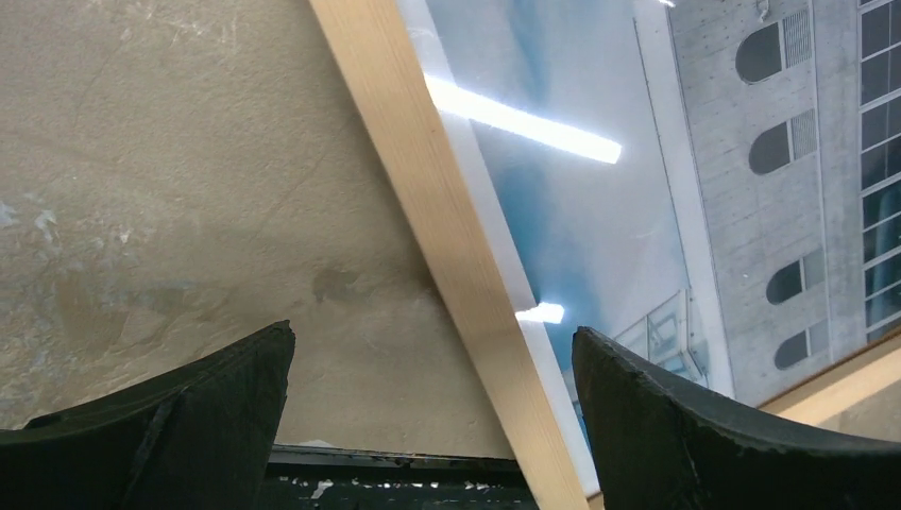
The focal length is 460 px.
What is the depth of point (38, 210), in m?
0.130
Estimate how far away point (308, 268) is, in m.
0.158
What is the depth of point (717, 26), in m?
0.157
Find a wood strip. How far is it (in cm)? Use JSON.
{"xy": [364, 29], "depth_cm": 12.4}
